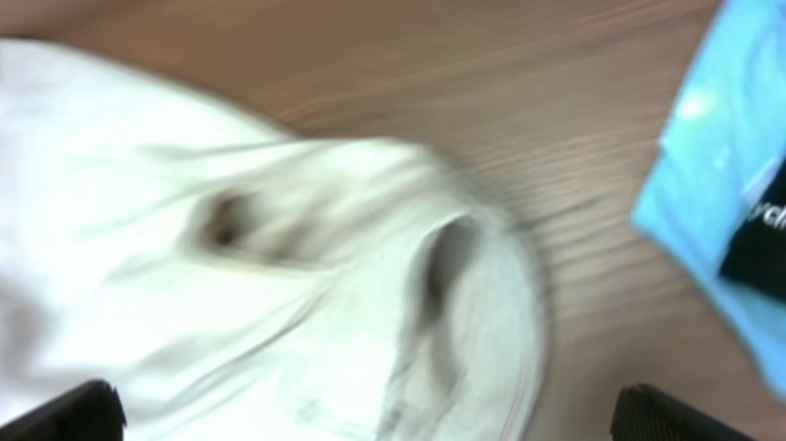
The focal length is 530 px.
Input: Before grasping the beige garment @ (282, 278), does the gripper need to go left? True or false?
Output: True
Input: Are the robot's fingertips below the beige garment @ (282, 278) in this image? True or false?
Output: True.
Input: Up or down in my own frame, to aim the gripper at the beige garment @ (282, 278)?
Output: Down.
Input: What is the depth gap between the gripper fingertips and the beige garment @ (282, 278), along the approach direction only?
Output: About 22.3 cm.
